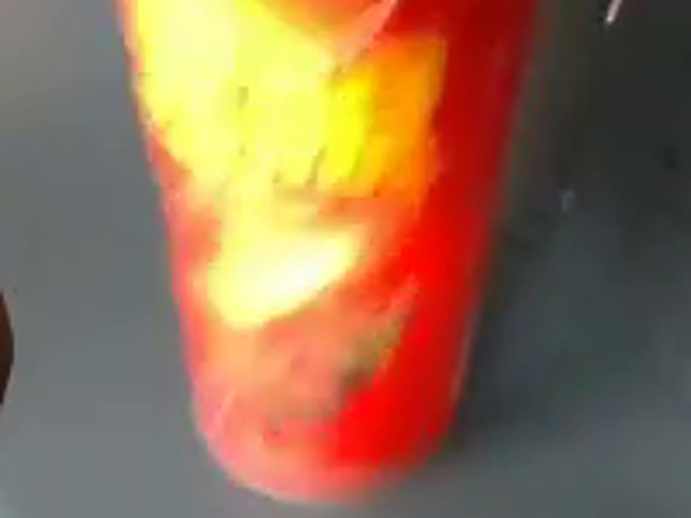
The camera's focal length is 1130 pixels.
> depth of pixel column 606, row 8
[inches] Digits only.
9.8
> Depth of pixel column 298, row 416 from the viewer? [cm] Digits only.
24.7
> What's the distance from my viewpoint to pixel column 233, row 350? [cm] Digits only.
23.6
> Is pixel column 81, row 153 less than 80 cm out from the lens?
Yes
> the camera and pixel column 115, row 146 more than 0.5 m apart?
No
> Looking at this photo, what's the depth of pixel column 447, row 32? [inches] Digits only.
6.4
